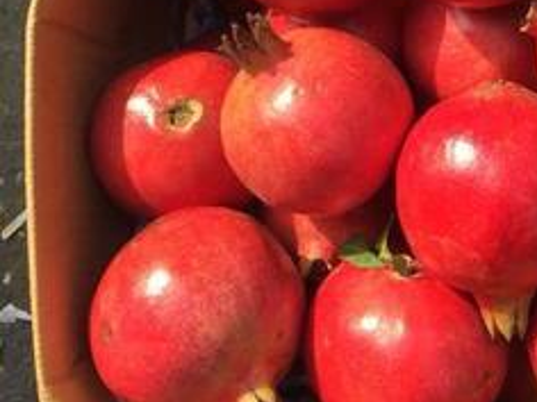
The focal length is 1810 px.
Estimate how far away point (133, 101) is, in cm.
82.1
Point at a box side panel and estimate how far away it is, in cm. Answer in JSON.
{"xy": [73, 69], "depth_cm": 83.5}
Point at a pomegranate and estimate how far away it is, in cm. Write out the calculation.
Location: (499, 196)
Opposite edges: (488, 85), (515, 335)
Apparent size = √((515 − 488)² + (335 − 85)²) = 251 px
Actual size ≈ 10.3 cm
Distance from the camera = focal length × actual size / apparent size = 1810 × 10.3 / 251 = 74.3 cm
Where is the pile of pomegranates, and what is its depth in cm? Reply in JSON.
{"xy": [431, 39], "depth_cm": 80.2}
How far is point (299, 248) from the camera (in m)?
0.806
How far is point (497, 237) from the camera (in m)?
0.733
